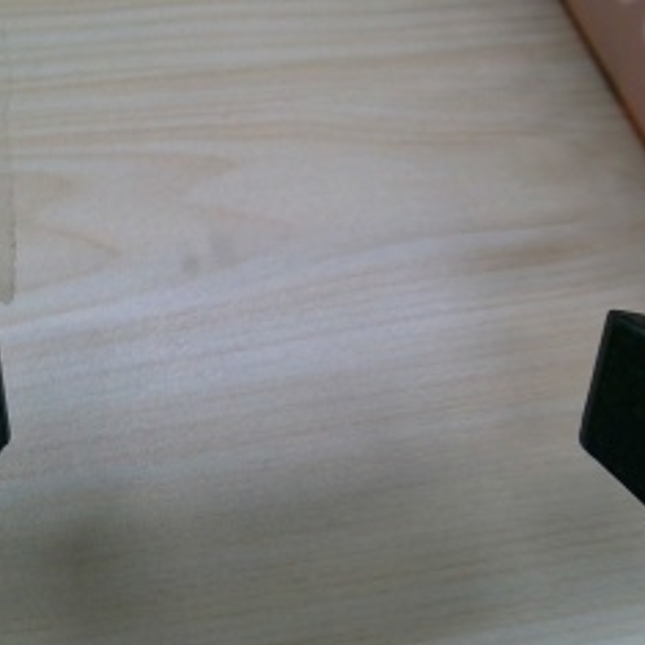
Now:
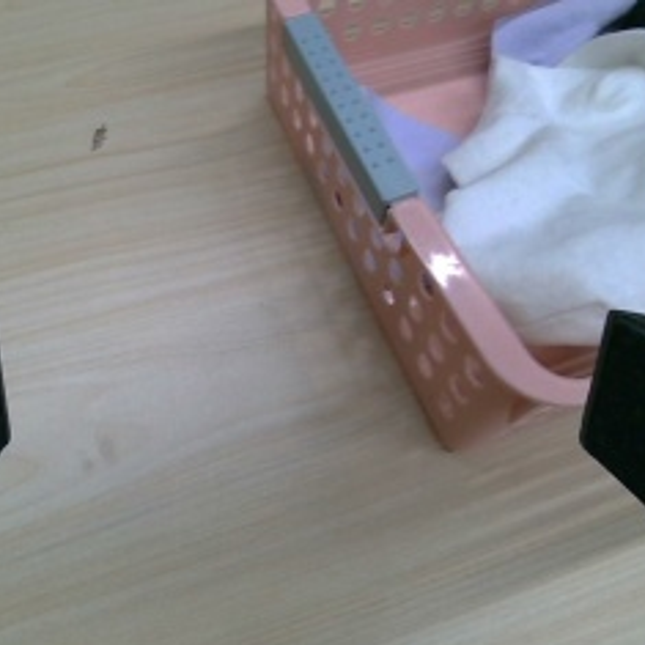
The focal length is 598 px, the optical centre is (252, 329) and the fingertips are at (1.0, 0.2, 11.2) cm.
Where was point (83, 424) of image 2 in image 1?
[188, 207]
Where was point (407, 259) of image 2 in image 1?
out of view
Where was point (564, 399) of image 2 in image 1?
out of view
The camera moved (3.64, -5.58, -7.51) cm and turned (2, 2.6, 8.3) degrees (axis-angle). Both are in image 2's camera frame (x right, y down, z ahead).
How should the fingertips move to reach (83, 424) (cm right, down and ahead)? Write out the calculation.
In image 1: (188, 207)
Lens distortion: small
With the camera's turn undone = (188, 207) rotated by (-2, -2.6, -8.3) degrees = (145, 240)
Disparity in y = 240 - 424 = -184 px
Pixels from centre = 240 - 329 = -89 px
Depth = (focal length · move down - pixels from centre · move ahead) / disparity = (598 · (-5.58) - (-89) · (-7.51)) / (-184) = (-3336.84 - 668.39) / (-184) = -4005.23 / (-184) = 21.8 cm
Right of the camera = (x - centre x) · depth / focal length = (83 - 252) · 21.8 / 598 = -6.2 cm
Down from the camera = (y - centre y) · depth / focal length = (424 - 329) · 21.8 / 598 = 3.5 cm
Offset = (right, down, depth) - fingertips = (-6.2, 3.5, 21.8) - (1.0, 0.2, 11.2) = (-7.2, 3.3, 10.6) cm
If I closed now, would that point be between the fingertips? no
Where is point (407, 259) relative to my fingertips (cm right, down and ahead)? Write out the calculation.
In image 1: out of view, so can't triangulate
Estimated depth ≈ 18.9 cm
Right of the camera = (x - centre x) · depth / focal length = (407 - 252) · 18.9 / 598 = 4.9 cm
Down from the camera = (y - centre y) · depth / focal length = (259 - 329) · 18.9 / 598 = -2.2 cm
Offset = (right, down, depth) - fingertips = (4.9, -2.2, 18.9) - (1.0, 0.2, 11.2) = (3.9, -2.4, 7.7) cm
If I closed now, would that point be between the fingertips? no
